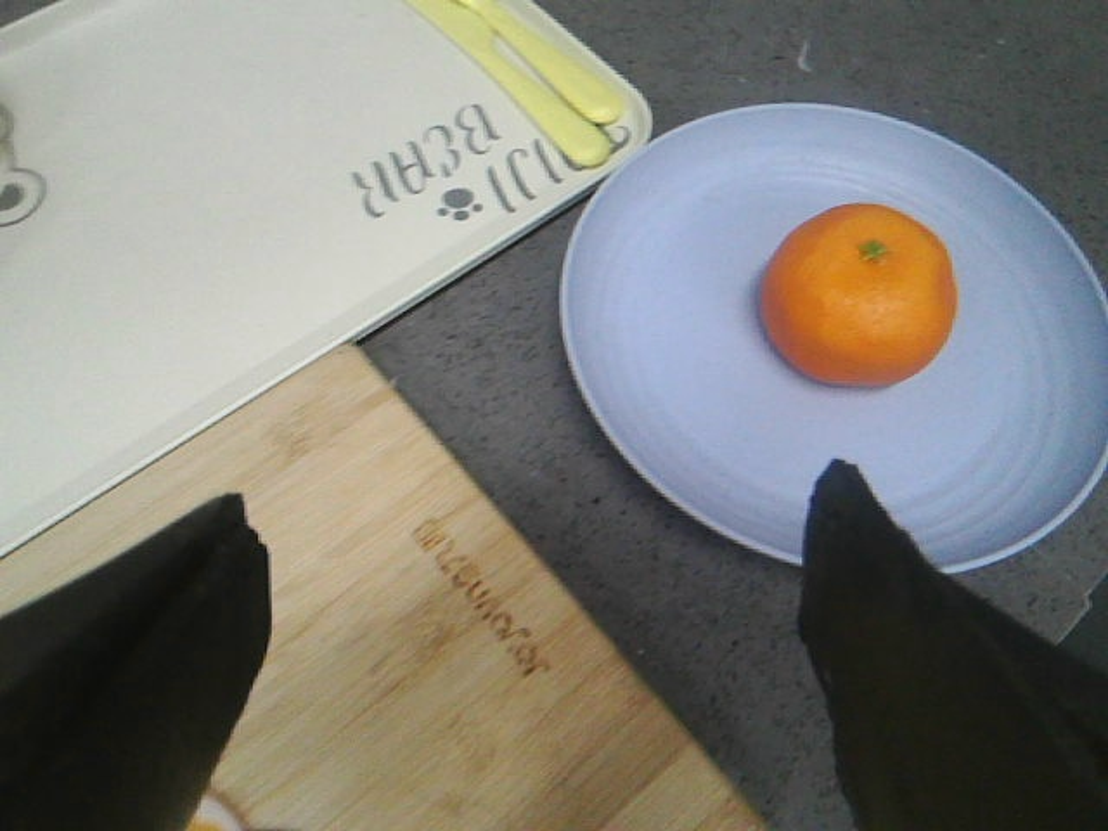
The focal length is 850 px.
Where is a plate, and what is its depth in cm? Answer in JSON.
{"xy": [982, 449], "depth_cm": 34.1}
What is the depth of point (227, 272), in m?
0.388
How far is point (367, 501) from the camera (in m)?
0.322
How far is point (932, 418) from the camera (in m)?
0.348
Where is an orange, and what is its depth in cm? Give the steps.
Pixel: (859, 293)
Edges: (858, 205), (858, 385)
Size in pixels = 385 - 205 = 180 px
True size ≈ 7.1 cm
Distance = focal length · true size / size in pixels = 850 · 7.1 / 180 = 33.5 cm
